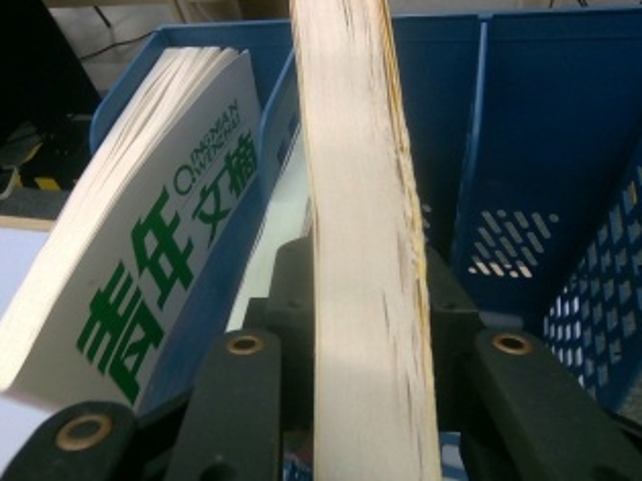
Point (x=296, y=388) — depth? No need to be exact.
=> That's 8 centimeters.
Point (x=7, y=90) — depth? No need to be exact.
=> That's 144 centimeters.
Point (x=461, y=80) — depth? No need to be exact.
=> That's 22 centimeters.
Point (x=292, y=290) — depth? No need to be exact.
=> That's 9 centimeters.
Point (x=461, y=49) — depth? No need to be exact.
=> That's 21 centimeters.
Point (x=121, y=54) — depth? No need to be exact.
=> That's 201 centimeters.
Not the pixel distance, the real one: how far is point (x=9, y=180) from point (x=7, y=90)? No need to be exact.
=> Straight line: 35 centimeters.
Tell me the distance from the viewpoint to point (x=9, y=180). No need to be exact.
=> Close to 162 centimeters.
